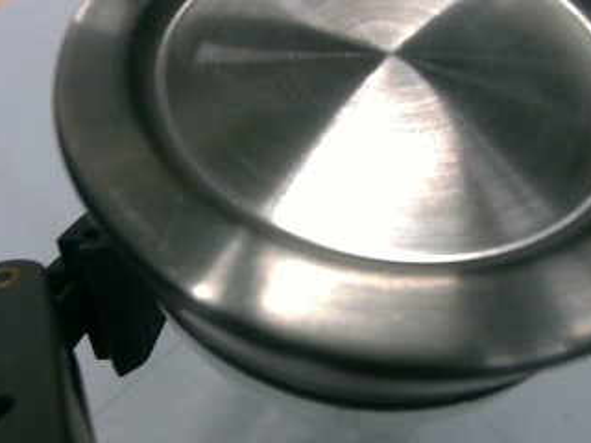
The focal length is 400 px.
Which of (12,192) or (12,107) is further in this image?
(12,107)

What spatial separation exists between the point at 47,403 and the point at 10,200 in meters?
0.207

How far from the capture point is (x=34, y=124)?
24.7cm

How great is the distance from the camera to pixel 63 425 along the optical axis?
5.0 cm

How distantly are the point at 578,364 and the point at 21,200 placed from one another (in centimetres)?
27.8

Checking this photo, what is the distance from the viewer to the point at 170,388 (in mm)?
168

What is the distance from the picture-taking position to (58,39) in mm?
287

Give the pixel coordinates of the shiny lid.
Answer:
(392, 139)

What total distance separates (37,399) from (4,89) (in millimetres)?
280

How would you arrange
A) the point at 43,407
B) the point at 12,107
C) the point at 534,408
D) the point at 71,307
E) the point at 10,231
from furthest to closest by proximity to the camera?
the point at 12,107, the point at 10,231, the point at 534,408, the point at 71,307, the point at 43,407

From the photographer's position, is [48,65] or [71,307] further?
[48,65]

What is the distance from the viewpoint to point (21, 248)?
206mm

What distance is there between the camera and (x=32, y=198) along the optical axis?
21.9 cm

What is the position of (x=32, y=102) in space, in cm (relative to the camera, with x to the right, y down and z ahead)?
(-16.1, -7.3, 25.7)

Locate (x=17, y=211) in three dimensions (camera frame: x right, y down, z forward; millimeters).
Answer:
(-143, -5, 216)

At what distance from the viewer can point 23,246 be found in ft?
0.675

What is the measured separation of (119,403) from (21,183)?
0.134m

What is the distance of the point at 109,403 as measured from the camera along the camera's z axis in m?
0.166
